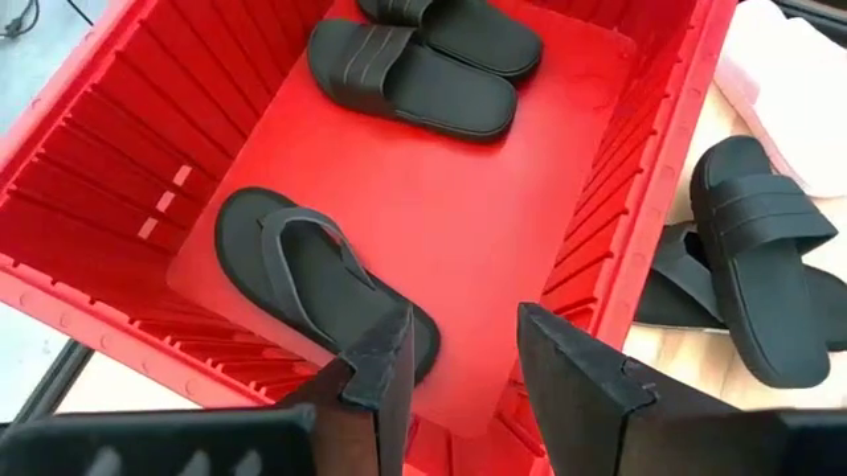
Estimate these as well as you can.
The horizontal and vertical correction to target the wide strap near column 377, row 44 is 6.7 cm to the left and 10.1 cm up.
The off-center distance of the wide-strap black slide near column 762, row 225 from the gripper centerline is 28.0 cm to the right.
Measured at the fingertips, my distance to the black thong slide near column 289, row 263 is 36.3 cm.
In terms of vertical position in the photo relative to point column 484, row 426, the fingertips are further up.
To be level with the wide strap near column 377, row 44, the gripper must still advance 42.8 cm.
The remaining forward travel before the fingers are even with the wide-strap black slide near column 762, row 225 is 25.5 cm.
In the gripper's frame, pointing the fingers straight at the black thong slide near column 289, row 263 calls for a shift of 15.3 cm to the left and 11.5 cm down.
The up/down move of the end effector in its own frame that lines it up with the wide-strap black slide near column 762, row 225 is 5.6 cm down.
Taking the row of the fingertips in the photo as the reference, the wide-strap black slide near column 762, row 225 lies above it.
